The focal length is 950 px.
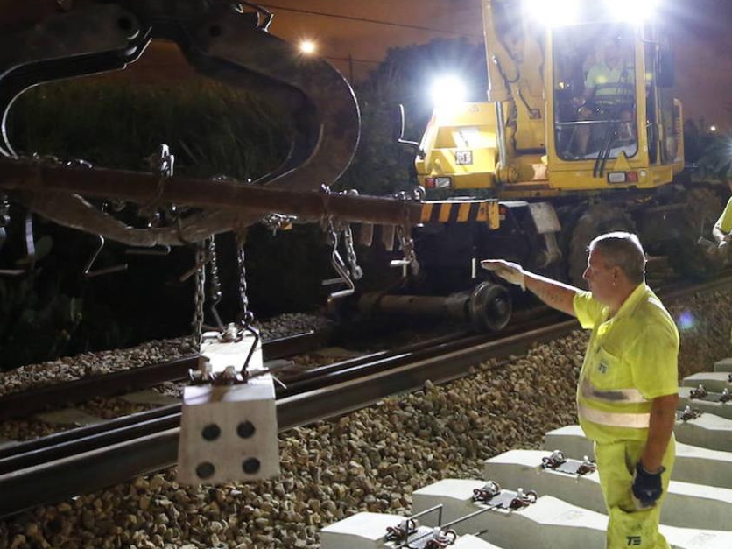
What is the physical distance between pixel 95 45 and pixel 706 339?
8.64 m

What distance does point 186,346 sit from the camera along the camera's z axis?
32.7ft

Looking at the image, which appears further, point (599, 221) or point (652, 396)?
point (599, 221)

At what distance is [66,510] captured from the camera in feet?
16.3

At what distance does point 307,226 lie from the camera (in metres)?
12.8

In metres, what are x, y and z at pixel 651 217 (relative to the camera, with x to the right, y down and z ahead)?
(3.87, -0.77, 12.78)

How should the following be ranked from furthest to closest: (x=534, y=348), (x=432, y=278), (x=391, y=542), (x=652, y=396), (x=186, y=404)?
1. (x=432, y=278)
2. (x=534, y=348)
3. (x=391, y=542)
4. (x=652, y=396)
5. (x=186, y=404)

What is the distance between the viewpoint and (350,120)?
2.76m

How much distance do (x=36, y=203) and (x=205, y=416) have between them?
2.19 feet

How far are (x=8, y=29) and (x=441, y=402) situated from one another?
5136 mm

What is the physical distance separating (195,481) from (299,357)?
23.0ft

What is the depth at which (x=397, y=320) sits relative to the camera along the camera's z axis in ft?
35.7

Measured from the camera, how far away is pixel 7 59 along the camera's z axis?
240 cm

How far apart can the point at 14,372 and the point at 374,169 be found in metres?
6.91

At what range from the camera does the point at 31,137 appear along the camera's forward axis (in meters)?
11.3

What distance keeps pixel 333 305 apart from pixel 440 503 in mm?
5579

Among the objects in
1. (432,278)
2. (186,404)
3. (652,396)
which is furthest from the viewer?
(432,278)

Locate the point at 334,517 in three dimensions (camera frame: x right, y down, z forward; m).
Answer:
(-0.18, 1.35, 5.29)

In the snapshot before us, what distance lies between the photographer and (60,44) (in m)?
2.46

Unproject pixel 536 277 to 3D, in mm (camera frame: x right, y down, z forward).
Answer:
(840, 13, 4661)

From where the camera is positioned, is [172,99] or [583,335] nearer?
[583,335]

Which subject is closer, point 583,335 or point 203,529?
point 203,529

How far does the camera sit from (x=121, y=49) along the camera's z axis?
8.46 feet
